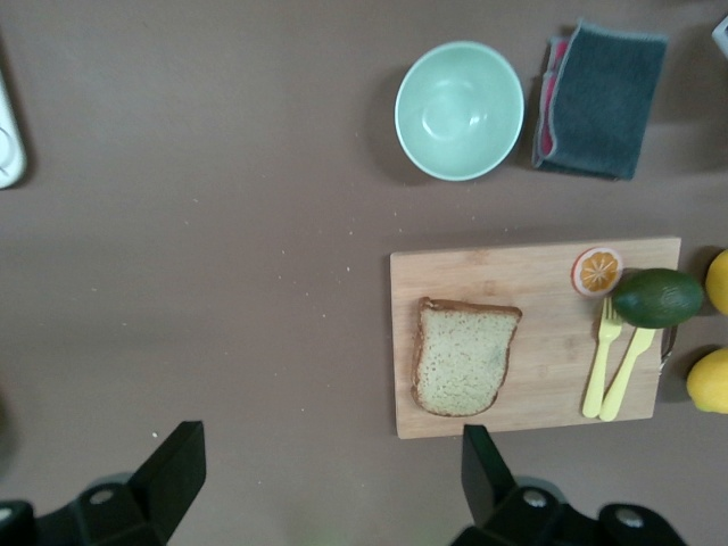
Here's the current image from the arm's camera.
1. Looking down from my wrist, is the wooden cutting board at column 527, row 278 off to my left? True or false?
false
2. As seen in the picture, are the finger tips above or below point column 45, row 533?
above
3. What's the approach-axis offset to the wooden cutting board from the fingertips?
33.8 cm
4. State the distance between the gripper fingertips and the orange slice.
43.3 cm
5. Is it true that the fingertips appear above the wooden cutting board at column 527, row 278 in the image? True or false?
false
